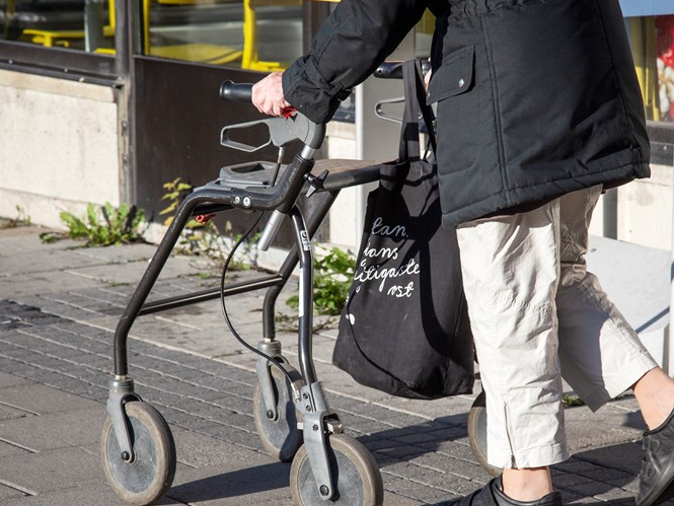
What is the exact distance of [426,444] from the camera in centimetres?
432

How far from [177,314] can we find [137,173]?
1.82 meters

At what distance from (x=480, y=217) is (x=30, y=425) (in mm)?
2029

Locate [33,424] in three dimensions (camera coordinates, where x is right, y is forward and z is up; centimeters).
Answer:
(-104, 459, -59)

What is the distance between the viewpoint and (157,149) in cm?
773

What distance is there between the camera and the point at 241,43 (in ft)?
24.2

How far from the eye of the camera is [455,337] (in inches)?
143

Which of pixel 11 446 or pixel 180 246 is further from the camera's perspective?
pixel 180 246

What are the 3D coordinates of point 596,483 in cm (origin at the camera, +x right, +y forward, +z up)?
(76, 393, -68)

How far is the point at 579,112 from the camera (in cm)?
324

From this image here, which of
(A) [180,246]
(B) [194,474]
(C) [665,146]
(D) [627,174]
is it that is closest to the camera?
(D) [627,174]

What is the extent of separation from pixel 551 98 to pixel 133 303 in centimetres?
128

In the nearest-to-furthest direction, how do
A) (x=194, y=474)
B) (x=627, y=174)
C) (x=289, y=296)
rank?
1. (x=627, y=174)
2. (x=194, y=474)
3. (x=289, y=296)

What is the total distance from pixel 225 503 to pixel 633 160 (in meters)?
1.49

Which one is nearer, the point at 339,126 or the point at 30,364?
the point at 30,364

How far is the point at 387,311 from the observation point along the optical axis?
12.0 feet

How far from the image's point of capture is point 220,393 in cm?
495

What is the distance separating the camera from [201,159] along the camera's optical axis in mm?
7505

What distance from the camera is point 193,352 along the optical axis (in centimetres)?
556

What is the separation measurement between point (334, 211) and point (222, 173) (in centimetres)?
337

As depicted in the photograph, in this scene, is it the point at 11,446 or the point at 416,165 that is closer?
the point at 416,165

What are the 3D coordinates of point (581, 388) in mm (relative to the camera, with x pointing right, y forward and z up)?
(671, 3673, -373)

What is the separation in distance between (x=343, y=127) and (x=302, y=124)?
11.4 feet
